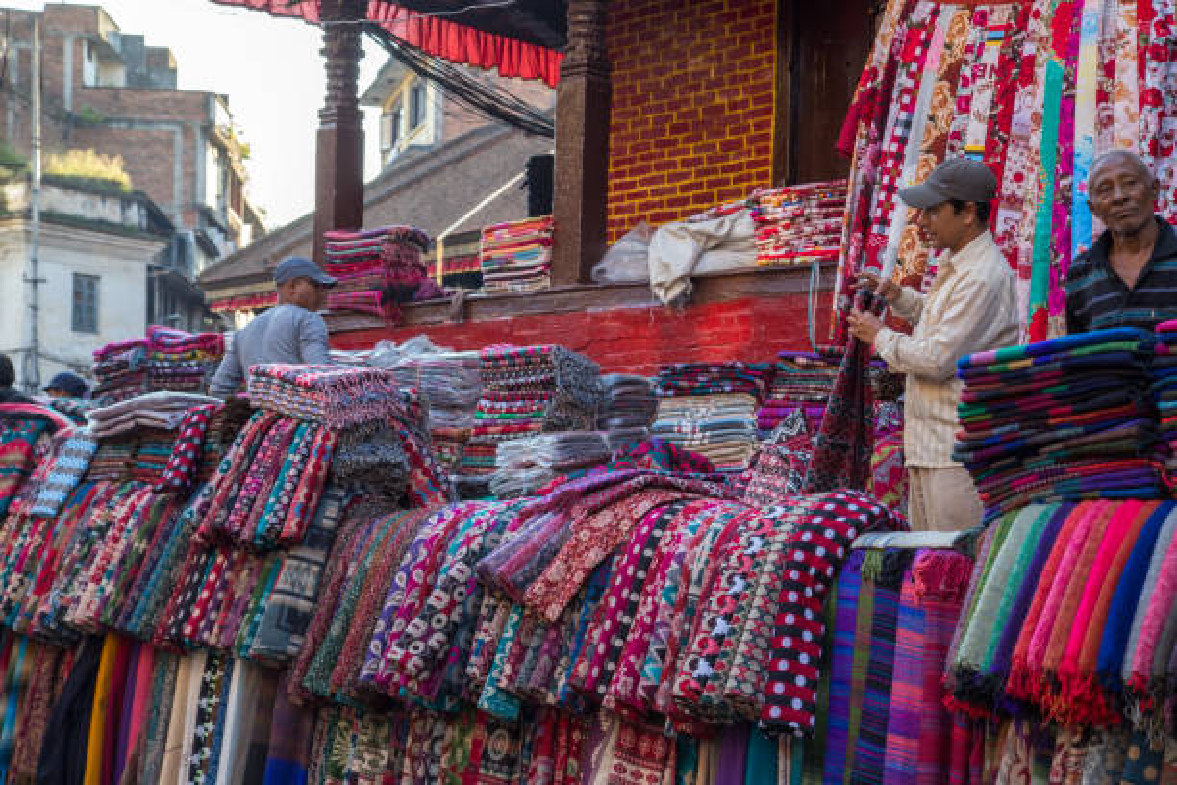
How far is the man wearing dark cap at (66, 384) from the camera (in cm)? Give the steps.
Opposite edges: (43, 387), (89, 389)
Actual size ≈ 40.2 cm
Apparent size = √((89 − 43)² + (389 − 387)²) = 46 px
Focal length ≈ 1580 px
Distance from the camera = focal length × actual size ÷ apparent size = 1580 × 40.2 ÷ 46 = 1380.8 cm
